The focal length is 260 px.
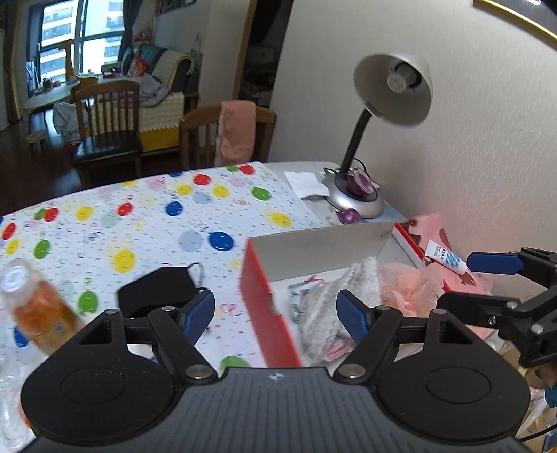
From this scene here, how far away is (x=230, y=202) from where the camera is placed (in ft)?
1.86

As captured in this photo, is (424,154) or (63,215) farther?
(424,154)

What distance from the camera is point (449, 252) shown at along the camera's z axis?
549 millimetres

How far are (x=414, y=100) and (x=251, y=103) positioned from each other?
82.7 cm

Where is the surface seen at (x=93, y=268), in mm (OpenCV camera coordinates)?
(-311, 62, 365)

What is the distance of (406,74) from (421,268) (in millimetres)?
338

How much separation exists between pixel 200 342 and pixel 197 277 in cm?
11.6

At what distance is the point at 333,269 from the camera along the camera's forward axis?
47.3 cm

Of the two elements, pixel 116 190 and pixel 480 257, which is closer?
pixel 480 257

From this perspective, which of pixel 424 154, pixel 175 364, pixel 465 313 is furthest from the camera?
pixel 424 154

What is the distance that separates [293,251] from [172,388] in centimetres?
34.5

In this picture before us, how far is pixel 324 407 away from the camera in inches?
1.87

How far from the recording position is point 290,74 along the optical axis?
0.96 metres

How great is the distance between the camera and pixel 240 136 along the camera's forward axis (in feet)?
3.55

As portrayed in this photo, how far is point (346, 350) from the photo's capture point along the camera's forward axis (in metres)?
0.33

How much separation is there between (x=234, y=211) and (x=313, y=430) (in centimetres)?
51.9

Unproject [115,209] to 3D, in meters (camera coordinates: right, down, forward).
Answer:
(-0.339, -0.048, 0.475)

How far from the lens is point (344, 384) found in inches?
2.20

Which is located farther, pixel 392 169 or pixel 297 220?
pixel 392 169

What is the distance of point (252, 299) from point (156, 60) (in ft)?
9.36

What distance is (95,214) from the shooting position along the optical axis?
453 mm

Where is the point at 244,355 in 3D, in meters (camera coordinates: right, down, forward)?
(-0.042, 0.168, 0.327)

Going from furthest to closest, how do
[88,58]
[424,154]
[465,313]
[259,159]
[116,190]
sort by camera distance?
[88,58] > [259,159] > [424,154] > [116,190] > [465,313]
